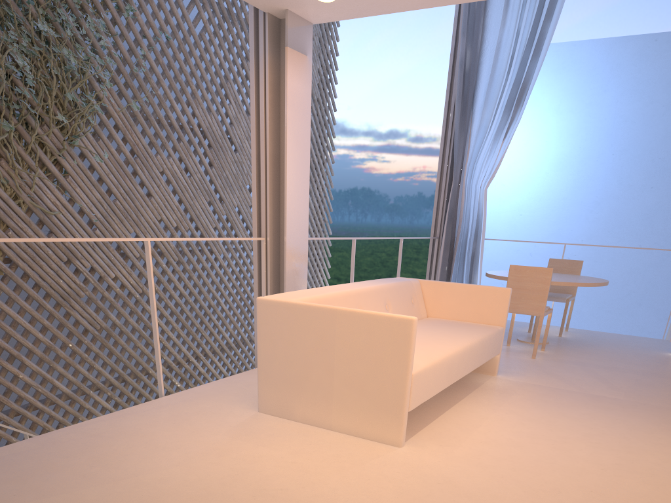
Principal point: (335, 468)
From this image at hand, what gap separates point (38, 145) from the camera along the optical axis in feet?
8.98

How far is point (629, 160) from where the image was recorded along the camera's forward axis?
7.83 metres

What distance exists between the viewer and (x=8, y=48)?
2457mm

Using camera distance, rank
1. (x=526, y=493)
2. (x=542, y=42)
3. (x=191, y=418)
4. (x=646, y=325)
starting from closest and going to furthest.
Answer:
1. (x=526, y=493)
2. (x=191, y=418)
3. (x=542, y=42)
4. (x=646, y=325)

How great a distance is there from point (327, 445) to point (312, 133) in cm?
468

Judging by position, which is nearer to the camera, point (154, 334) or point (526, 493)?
point (526, 493)

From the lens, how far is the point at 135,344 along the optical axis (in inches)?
140

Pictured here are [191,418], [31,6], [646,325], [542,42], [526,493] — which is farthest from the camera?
[646,325]

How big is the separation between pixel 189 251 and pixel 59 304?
130 centimetres

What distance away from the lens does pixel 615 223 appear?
817 centimetres

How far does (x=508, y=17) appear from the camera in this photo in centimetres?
295

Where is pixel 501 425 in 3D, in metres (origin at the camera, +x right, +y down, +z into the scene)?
(0.52, -0.13, 1.69)

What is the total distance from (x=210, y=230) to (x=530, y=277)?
2.54 meters

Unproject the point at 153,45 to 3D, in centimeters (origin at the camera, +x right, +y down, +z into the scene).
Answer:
(-107, -249, 318)

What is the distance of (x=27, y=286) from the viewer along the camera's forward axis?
278 centimetres

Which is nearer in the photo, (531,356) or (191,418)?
(191,418)

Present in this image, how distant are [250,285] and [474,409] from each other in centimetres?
335

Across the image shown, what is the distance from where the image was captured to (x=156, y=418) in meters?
1.61

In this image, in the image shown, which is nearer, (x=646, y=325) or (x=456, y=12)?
(x=456, y=12)

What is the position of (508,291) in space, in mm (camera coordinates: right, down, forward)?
(673, -688, 2101)

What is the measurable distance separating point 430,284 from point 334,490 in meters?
1.36

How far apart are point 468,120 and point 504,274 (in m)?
1.13

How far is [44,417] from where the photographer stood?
4562 mm
